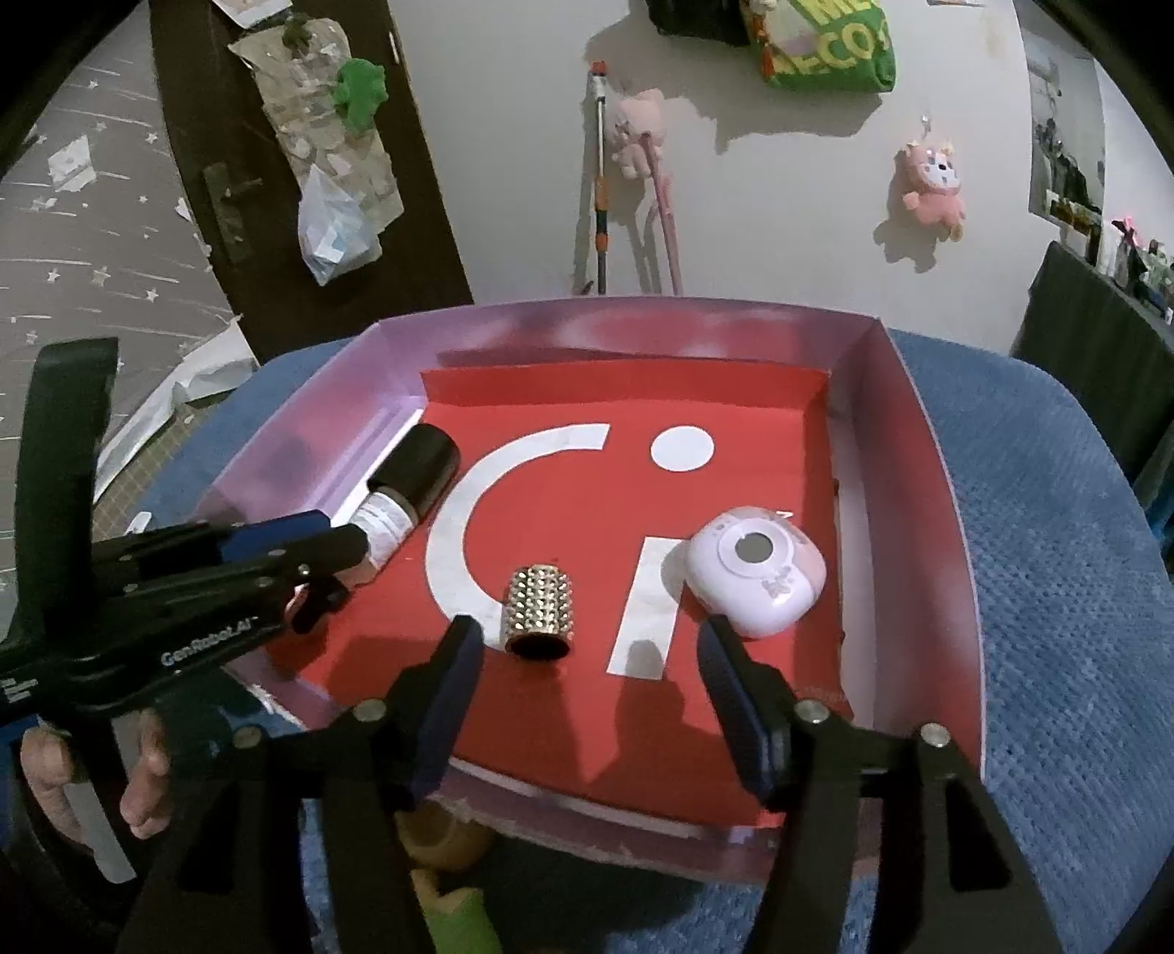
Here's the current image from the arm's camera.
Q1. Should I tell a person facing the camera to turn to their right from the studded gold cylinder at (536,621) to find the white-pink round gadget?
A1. no

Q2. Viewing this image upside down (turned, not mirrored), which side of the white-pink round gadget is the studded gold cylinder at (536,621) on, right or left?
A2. right

